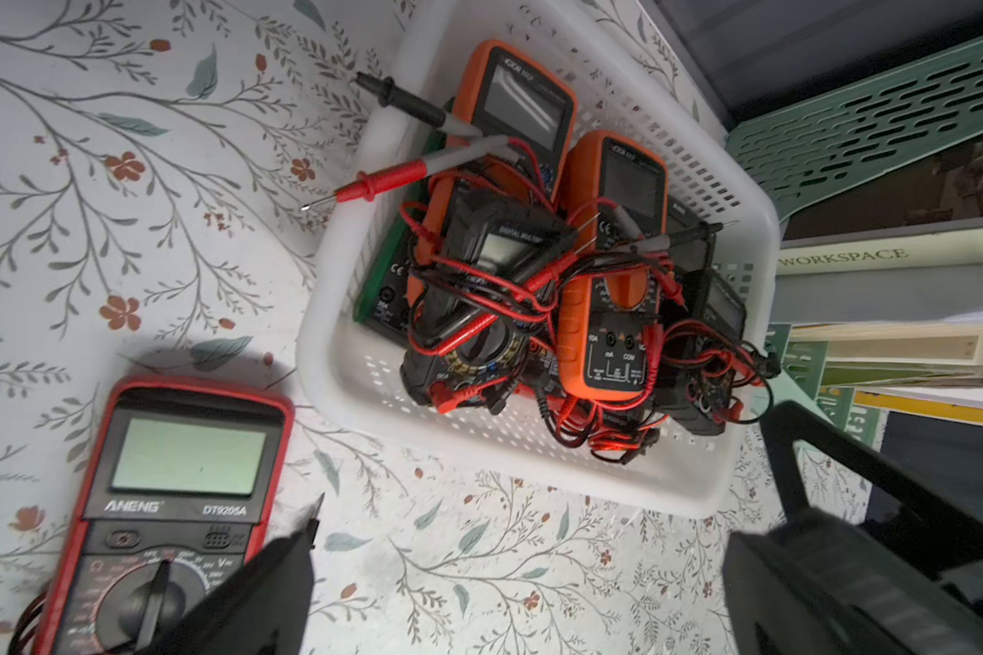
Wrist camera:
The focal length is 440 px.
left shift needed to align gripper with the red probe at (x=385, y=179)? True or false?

True

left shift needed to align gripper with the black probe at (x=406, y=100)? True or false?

True

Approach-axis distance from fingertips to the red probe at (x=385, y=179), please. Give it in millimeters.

146 millimeters

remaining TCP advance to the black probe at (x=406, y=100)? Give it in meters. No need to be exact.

0.17 meters

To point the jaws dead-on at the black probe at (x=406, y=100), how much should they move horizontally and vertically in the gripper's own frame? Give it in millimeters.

49 millimeters left, 75 millimeters up

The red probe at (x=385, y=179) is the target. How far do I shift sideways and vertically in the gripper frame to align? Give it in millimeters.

58 millimeters left, 45 millimeters up

